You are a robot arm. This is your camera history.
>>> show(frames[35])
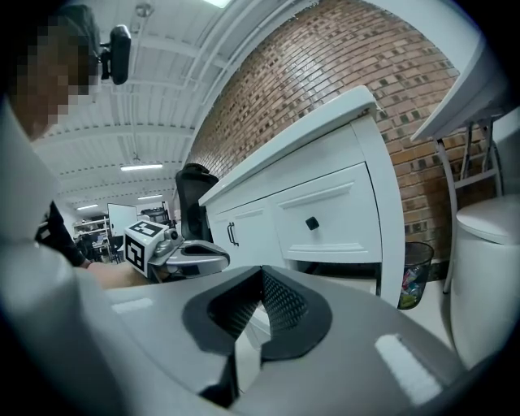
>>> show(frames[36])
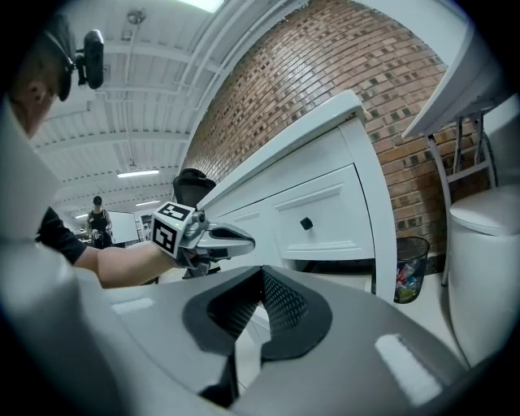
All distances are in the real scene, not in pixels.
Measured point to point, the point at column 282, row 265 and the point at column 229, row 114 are 156cm apart.
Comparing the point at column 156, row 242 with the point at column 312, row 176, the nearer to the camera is the point at column 156, row 242.
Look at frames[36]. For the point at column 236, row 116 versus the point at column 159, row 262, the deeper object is the point at column 236, row 116.
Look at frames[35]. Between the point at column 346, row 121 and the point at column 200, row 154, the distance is 250cm.
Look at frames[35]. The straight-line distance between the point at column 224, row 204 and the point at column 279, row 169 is 40cm.
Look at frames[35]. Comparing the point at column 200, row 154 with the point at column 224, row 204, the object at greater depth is the point at column 200, row 154.
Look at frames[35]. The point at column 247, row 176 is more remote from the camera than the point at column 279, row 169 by 10cm.
